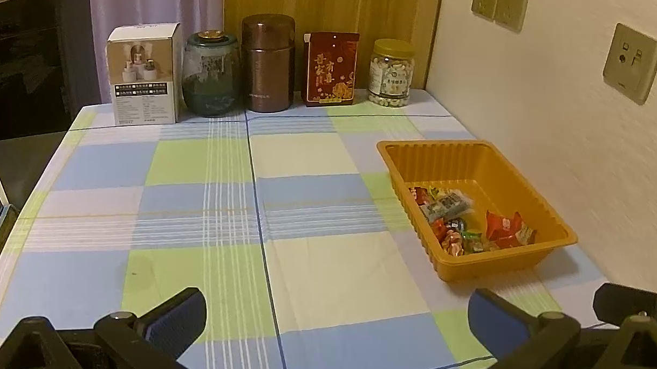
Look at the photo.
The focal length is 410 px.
### width of the nut jar?
A: 14.8 centimetres B: 10.0 centimetres
B

### Which of the orange tray and the nut jar is at the front, depth-wise?
A: the nut jar B: the orange tray
B

### will need to grip the red packet, how wide is it
A: 6.1 centimetres B: 11.0 centimetres C: 3.4 centimetres
B

### Which one's nearer, the red packet or the white box?
A: the white box B: the red packet
A

### What's the camera depth reading for the black appliance?
A: 35.8 centimetres B: 74.0 centimetres
B

### From where this photo was taken, how far away is the brown canister?
A: 78.0 centimetres B: 165.7 centimetres
A

### how far between the red packet at pixel x=331, y=69 and the brown canister at pixel x=268, y=63
A: 41.6 centimetres B: 13.5 centimetres C: 73.2 centimetres D: 23.7 centimetres
B

